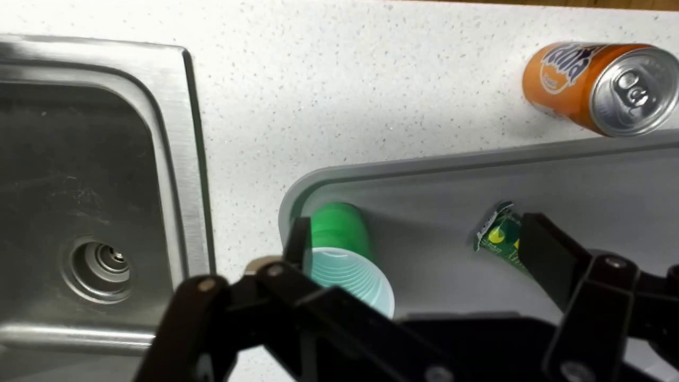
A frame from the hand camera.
Query: Determine whether the white speckled counter at (372, 80) is positioned at a distance of less than 0.7 m from the camera.
Result: Yes
Query: Point (293, 105) or point (445, 287), which one's closer?
Result: The closer one is point (293, 105).
Query: distance from camera to point (332, 21)? I need it in m.
Result: It's 0.318 m away.
